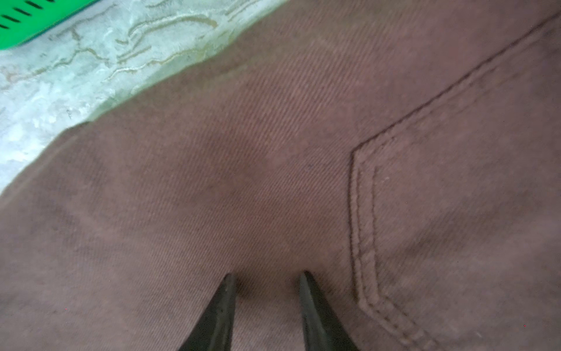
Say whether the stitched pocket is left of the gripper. no
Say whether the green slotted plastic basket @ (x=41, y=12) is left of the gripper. yes
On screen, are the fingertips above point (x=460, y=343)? Yes.
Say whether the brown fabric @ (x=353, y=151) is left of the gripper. no
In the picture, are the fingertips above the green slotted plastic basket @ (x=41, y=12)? No.
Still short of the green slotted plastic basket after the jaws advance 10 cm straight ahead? no
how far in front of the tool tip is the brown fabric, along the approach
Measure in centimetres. That'd be 2.1 cm.
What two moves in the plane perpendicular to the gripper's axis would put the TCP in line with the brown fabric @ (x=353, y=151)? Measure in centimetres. Move 4.0 cm right and 5.5 cm up.
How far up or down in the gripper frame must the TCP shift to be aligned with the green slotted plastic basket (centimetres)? Shift 11.1 cm up to line up.
